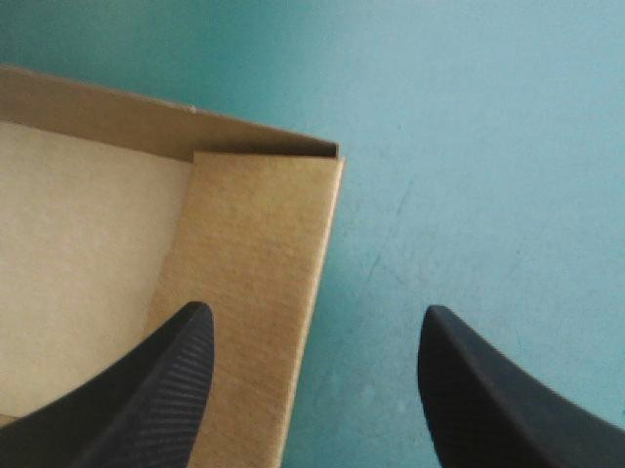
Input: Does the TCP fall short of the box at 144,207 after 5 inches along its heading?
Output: yes
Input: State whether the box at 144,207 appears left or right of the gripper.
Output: left
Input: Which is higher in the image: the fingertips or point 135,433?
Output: the fingertips
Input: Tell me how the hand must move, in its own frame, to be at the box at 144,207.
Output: 4.1 inches to the left; 1.1 inches down; 6.8 inches forward
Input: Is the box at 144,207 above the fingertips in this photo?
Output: yes
